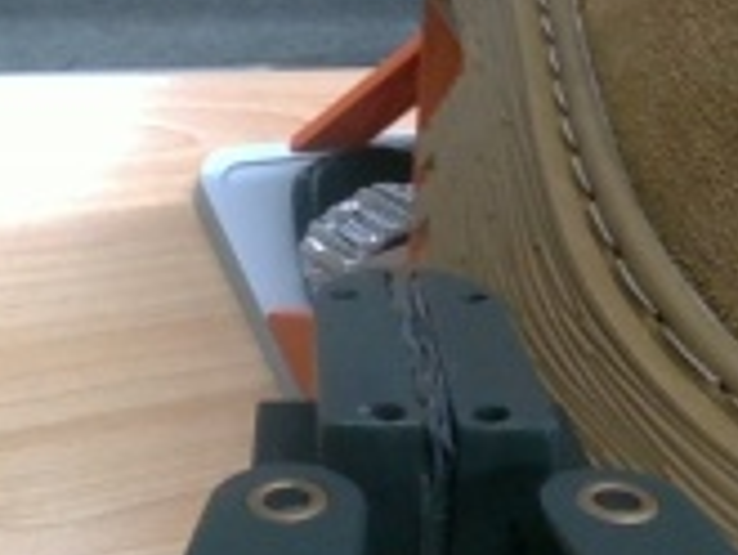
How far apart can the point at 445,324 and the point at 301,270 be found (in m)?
0.28

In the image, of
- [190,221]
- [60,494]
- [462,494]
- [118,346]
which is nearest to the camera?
[462,494]

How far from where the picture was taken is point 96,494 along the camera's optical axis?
1.008ft

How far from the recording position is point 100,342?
344 millimetres

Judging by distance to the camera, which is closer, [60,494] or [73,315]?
[60,494]

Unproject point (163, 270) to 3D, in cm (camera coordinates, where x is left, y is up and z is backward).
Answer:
(7.9, 0.2, -37.4)

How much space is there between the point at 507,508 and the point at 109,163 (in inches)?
13.44

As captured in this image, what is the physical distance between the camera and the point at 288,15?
155.6cm

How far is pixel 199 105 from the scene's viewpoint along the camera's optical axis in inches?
17.28

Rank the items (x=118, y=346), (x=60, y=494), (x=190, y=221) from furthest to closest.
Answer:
1. (x=190, y=221)
2. (x=118, y=346)
3. (x=60, y=494)

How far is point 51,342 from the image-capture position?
33.6 cm

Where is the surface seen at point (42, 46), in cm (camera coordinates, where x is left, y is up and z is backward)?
(43.7, 30.6, -131.4)

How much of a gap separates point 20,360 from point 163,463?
61mm

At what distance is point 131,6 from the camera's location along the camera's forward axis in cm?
143.3

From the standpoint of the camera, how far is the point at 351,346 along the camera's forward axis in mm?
98

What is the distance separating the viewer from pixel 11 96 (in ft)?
1.31

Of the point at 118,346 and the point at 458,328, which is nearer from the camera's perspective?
the point at 458,328

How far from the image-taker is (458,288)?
0.386 feet

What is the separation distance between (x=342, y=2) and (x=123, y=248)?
133.2 cm

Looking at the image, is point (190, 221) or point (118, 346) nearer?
point (118, 346)

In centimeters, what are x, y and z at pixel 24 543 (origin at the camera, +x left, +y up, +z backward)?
(10.6, -8.2, -28.9)

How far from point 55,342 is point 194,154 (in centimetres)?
11.6

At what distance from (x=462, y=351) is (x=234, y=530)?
0.03 m
